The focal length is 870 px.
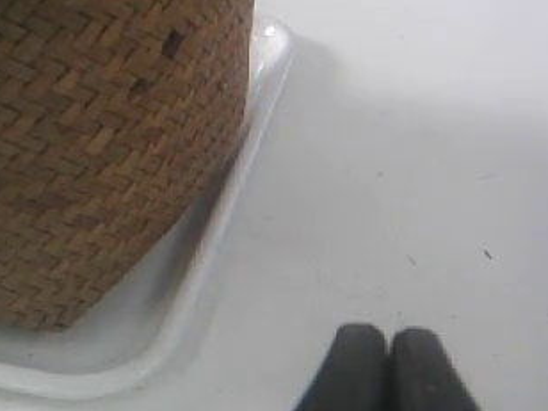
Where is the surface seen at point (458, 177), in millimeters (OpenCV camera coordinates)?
(87, -13, 409)

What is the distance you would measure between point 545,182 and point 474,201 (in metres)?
0.042

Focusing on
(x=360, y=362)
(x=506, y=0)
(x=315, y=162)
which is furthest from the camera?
(x=506, y=0)

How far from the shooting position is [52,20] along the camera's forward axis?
23.3 centimetres

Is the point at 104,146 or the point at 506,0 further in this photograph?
the point at 506,0

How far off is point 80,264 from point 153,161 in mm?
40

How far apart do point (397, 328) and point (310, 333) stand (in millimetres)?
34

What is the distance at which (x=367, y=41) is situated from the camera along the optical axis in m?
0.498

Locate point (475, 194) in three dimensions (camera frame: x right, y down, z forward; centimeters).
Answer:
(9.4, -0.5, 40.0)

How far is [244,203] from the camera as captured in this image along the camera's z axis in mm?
383

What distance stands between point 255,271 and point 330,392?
25.5 cm

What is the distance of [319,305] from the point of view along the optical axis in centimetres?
34.2

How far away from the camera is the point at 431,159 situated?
1.372ft

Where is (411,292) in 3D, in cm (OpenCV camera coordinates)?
(5.5, 3.5, 35.0)

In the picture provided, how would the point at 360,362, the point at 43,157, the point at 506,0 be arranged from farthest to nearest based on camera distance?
the point at 506,0
the point at 43,157
the point at 360,362

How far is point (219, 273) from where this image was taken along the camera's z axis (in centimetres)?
35.1

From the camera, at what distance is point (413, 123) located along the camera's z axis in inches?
17.35

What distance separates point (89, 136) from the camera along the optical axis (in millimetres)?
265

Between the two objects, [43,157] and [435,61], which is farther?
[435,61]

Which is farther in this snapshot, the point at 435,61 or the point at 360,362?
the point at 435,61

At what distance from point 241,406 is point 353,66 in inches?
9.10

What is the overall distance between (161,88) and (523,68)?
283 millimetres

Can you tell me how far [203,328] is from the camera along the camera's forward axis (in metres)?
0.328
